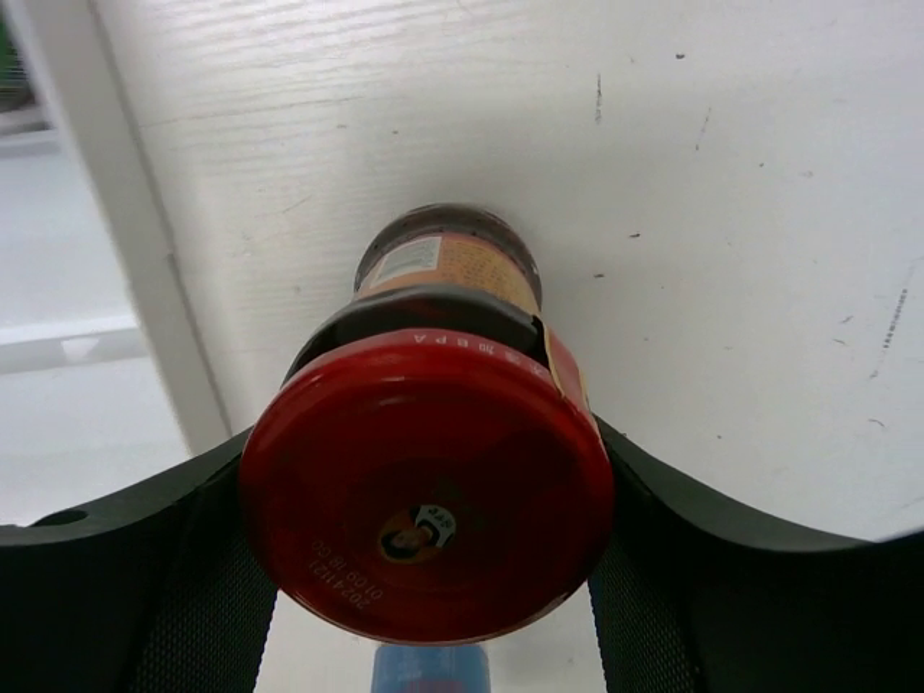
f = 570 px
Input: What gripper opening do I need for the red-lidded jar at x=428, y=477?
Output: That'd be about 2.6 inches.
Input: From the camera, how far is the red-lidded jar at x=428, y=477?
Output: About 3.8 inches from the camera.
